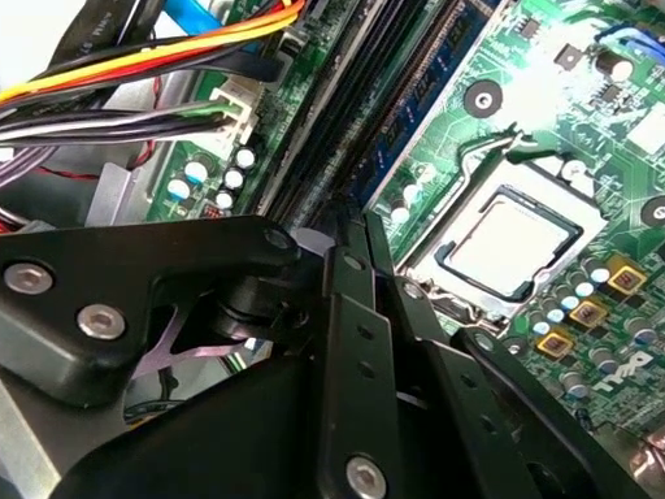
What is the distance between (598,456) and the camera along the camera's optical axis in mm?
100

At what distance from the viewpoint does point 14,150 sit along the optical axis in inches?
5.04

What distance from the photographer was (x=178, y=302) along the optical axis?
9.7 cm

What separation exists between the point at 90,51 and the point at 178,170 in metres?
0.069

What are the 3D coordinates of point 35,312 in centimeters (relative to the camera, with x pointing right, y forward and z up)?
(-4.0, 6.8, -0.9)

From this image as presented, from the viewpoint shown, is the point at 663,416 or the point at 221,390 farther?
the point at 663,416

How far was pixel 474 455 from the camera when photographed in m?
0.077

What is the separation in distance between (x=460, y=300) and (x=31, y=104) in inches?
6.11

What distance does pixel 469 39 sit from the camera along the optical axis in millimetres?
150

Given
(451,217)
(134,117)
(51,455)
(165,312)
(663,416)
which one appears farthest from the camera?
(663,416)

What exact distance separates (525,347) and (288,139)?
13.0 cm

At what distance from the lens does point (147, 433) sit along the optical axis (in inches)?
2.50

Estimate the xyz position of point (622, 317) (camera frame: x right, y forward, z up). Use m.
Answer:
(0.114, 0.205, -0.027)

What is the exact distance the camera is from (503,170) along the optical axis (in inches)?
6.71

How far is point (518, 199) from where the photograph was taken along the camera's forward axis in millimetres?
175

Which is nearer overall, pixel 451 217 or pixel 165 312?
pixel 165 312

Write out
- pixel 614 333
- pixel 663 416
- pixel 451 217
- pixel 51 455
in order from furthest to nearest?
pixel 663 416, pixel 614 333, pixel 451 217, pixel 51 455

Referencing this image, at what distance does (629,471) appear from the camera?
23.0 centimetres

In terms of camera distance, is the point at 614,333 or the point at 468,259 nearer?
the point at 468,259

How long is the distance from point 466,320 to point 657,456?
11.9 centimetres

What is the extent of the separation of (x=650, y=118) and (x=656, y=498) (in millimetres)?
158

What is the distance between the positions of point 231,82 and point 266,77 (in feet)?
0.063

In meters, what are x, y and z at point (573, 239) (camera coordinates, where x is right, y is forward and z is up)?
(0.084, 0.182, 0.003)
